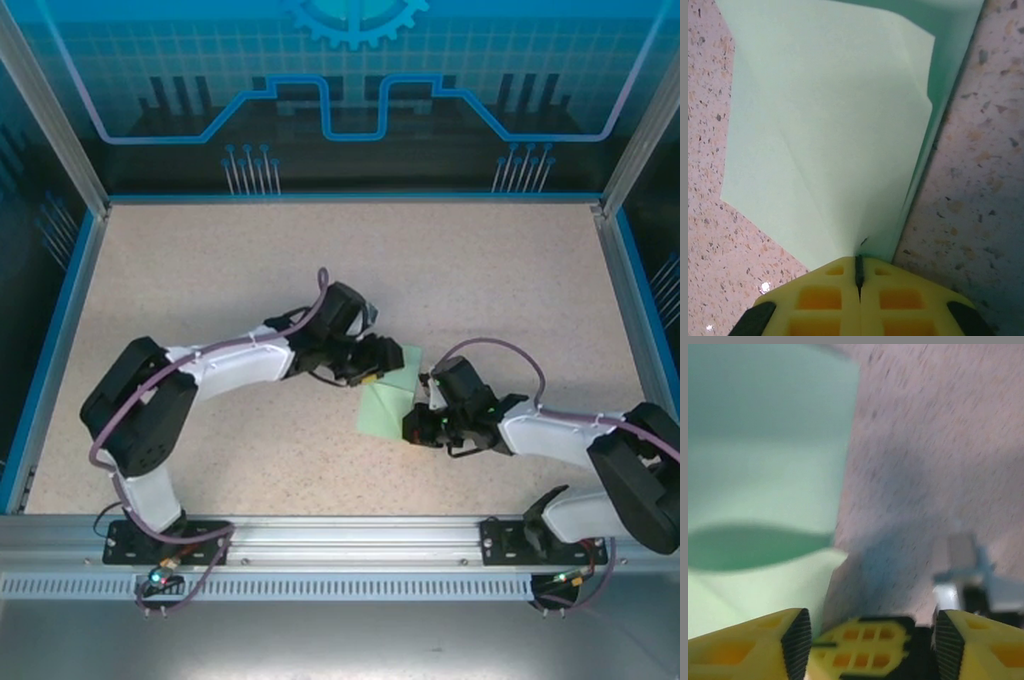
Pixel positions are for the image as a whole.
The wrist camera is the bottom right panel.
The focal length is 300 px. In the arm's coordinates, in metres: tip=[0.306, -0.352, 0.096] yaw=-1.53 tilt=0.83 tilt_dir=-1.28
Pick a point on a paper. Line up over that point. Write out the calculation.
Paper: pixel (740, 432)
Spot straight below the gripper: (755, 549)
Error right in the picture ~ -0.001 m
Error up in the picture ~ 0.058 m
Picture right, in the arm's axes = (cos(yaw), sin(yaw)) = (cos(-1.53), sin(-1.53)) = (0.041, -0.999)
Picture up, in the arm's axes = (-sin(yaw), cos(yaw)) = (0.999, 0.041)
Move = error right * picture right + error up * picture up = -0.001 * (0.041, -0.999) + 0.058 * (0.999, 0.041) = (0.058, 0.003) m
New position = tip + move = (0.306, -0.352) + (0.058, 0.003) = (0.364, -0.349) m
Distance to move = sqrt(0.058**2 + 0.003**2) = 0.058 m
Lined up to begin with (within 0.02 m)? 0.058 >= 0.02, so no
